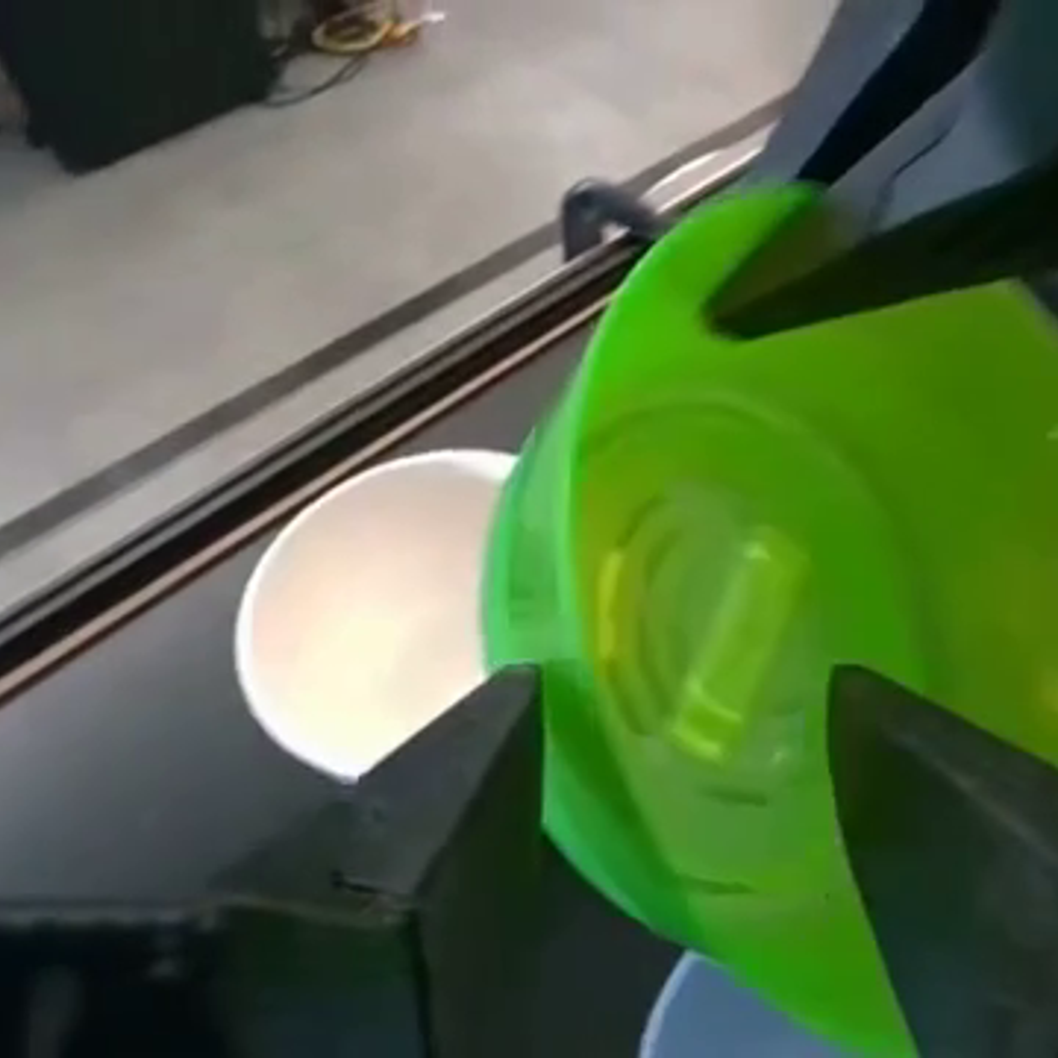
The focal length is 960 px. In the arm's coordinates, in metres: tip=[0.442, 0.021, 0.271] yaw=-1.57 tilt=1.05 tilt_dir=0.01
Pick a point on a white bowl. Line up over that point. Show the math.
White bowl: at (354, 621)
Spot straight below the gripper: (677, 855)
Error right in the image ≈ -0.121 m
Error up in the image ≈ 0.174 m
Image right, in the arm's axes = (cos(yaw), sin(yaw)) = (cos(-1.57), sin(-1.57)) = (0.001, -1.000)
Image up, in the arm's axes = (-sin(yaw), cos(yaw)) = (1.000, 0.001)
Move = error right × image right + error up × image up = -0.121 × (0.001, -1.000) + 0.174 × (1.000, 0.001) = (0.174, 0.121) m
Target = tip + move = (0.442, 0.021) + (0.174, 0.121) = (0.616, 0.142) m
Length of the move = √(0.174² + 0.121²) = 0.212 m
Lined up already (within 0.02 m)? 0.212 ≥ 0.02, so no
